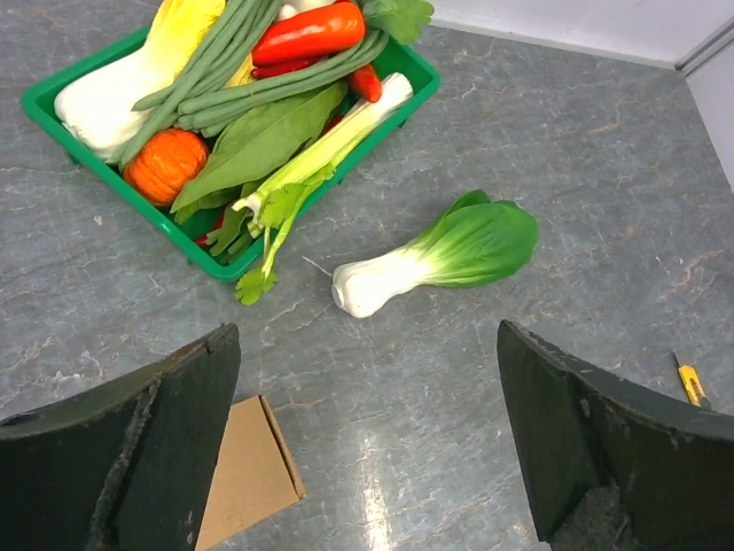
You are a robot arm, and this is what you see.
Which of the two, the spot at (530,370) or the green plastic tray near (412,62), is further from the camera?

The green plastic tray near (412,62).

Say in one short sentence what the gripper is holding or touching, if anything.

The gripper isn't holding or touching anything.

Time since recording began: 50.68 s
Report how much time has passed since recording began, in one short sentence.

50.68 seconds have passed since recording began.

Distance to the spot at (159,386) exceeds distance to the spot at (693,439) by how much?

0.038 m.

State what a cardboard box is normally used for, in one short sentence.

It is normally used for storing or shipping things.

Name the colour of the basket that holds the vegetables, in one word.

Green

